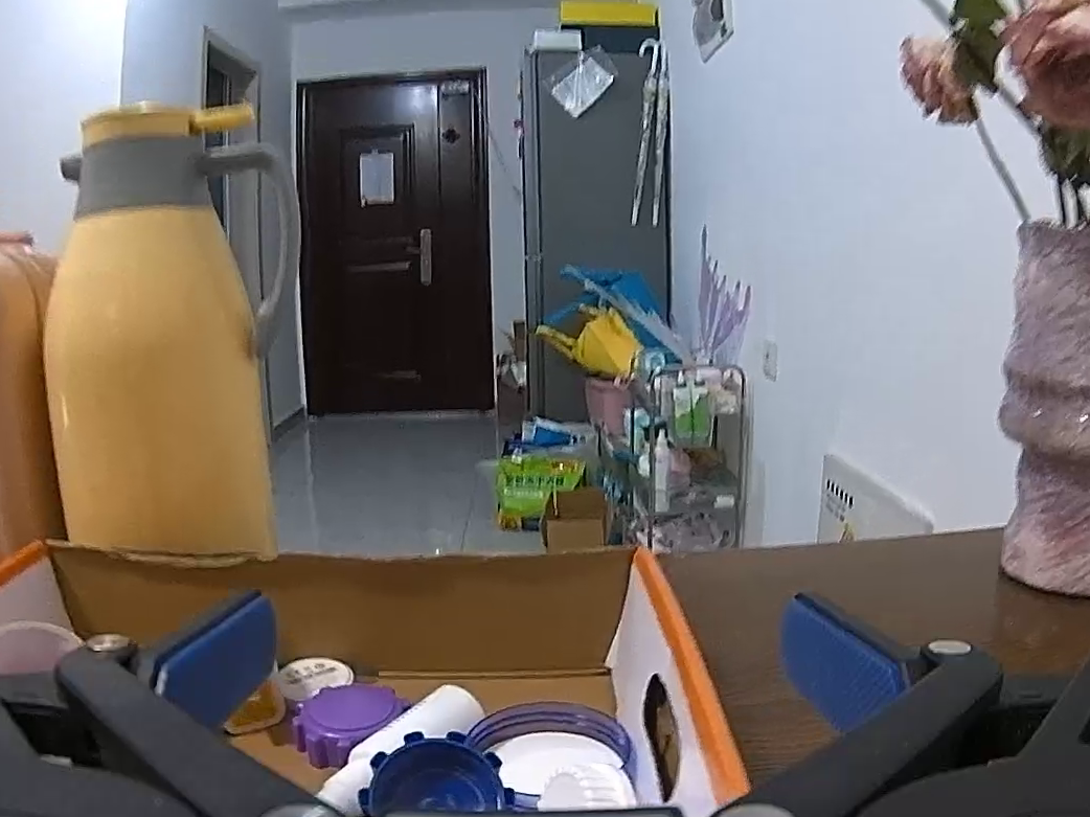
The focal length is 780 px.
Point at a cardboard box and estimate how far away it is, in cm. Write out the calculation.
Location: (578, 516)
Opposite edges: (543, 519), (608, 519)
Size in the image = 608 - 543 = 65 px
Physical size ≈ 17.9 cm
Distance = focal length · physical size / size in the image = 780 · 17.9 / 65 = 214.8 cm
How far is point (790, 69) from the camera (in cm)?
150.9
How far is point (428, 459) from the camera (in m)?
3.828
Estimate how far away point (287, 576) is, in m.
0.373
